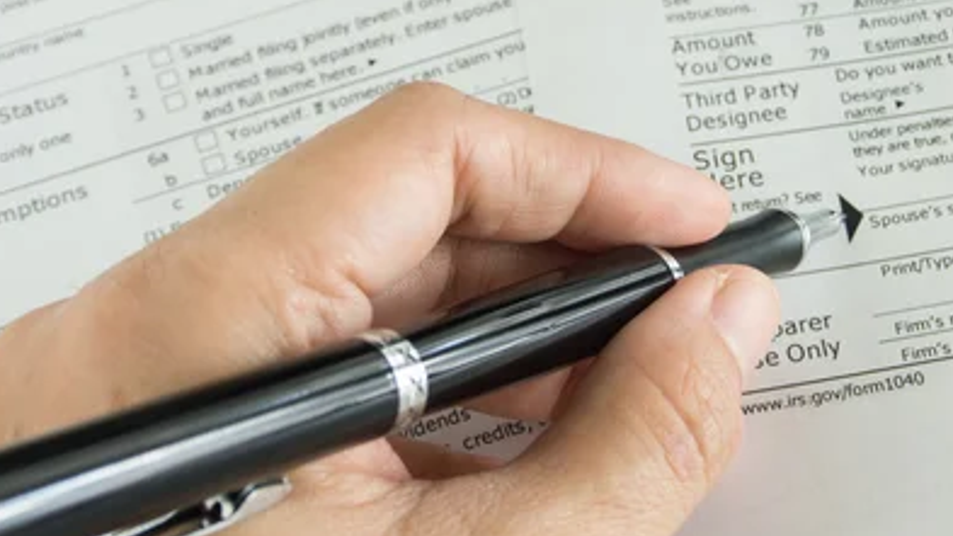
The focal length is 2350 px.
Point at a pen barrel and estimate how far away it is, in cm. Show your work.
Position in the image: (539, 323)
Endpoints: (428, 374), (668, 265)
Span in the image = √((668 - 428)² + (374 - 265)²) = 264 px
Physical span ≈ 3.4 cm
Depth = focal length × physical span / span in the image = 2350 × 3.4 / 264 = 30.3 cm
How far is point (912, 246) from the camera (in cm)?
33.7
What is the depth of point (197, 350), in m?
0.29
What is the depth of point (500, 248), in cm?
33.6
